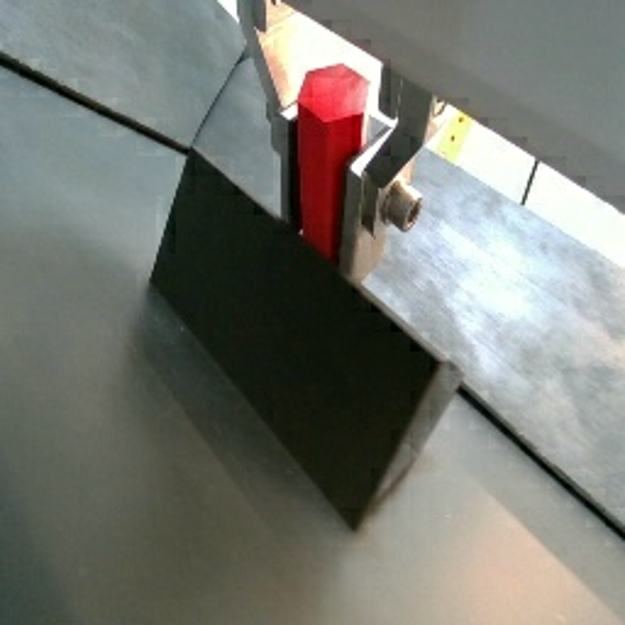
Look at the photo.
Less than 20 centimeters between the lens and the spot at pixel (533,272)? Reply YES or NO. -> NO.
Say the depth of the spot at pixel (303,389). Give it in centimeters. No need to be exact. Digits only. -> 13
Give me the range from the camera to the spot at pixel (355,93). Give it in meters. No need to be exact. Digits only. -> 0.12
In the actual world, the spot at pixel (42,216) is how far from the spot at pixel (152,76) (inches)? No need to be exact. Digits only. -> 13
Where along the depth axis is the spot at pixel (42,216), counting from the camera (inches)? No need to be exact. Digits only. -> 6
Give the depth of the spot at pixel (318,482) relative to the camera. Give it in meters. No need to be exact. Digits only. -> 0.13
